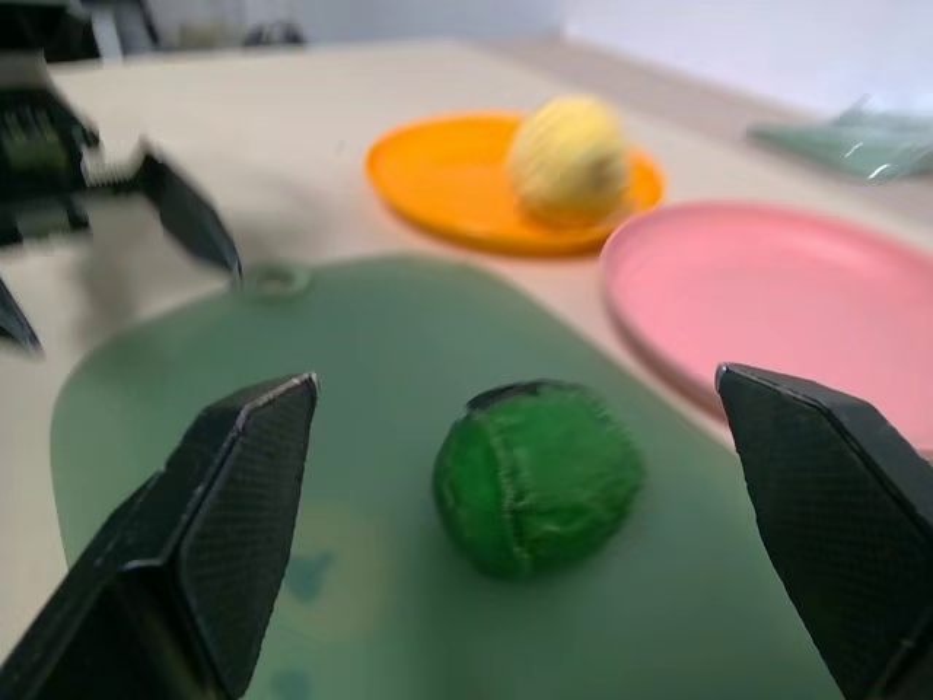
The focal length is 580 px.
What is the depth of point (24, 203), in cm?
22.2
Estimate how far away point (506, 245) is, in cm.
32.7
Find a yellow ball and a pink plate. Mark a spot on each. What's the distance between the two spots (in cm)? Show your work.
Yellow ball: pixel (569, 159), depth ≈ 31.5 cm
Pink plate: pixel (691, 276), depth ≈ 31.3 cm
Offset across the image ≈ 9.2 cm
Depth offset = 31.5 − 31.3 = 0.2 cm
Straight-line distance = √(offset across the image² + depth offset²) = √(9.2² + 0.2²) = 9.2 cm
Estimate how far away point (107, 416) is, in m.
0.22
